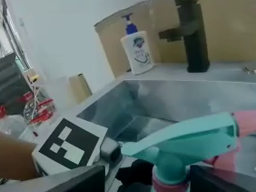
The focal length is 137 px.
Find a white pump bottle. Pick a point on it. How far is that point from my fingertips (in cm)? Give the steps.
Where the fingertips would meet: pixel (139, 163), depth ~ 10.7 cm
White pump bottle: pixel (136, 49), depth ~ 37.7 cm
Forward = object depth - fingertip depth = 37.7 - 10.7 = 27.0 cm
Right of the fingertips ~ -2.5 cm
Down from the fingertips ~ -19.3 cm
Distance = sqrt(forward**2 + right**2 + down**2) = sqrt(27.0**2 + (-2.5)**2 + (-19.3)**2) = 33.3 cm
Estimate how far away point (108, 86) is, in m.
0.407
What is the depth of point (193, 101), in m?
0.312
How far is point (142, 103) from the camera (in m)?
0.423
